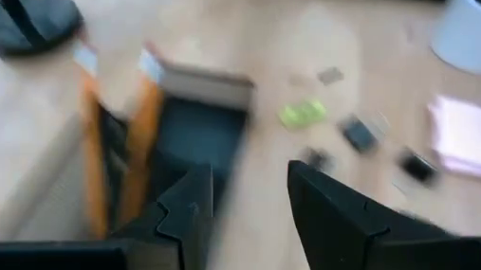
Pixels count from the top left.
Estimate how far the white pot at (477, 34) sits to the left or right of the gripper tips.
I'd say 26.7 cm to the right.

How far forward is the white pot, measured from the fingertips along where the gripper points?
Something like 24.3 cm.

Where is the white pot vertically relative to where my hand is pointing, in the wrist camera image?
Just 2.8 cm up.

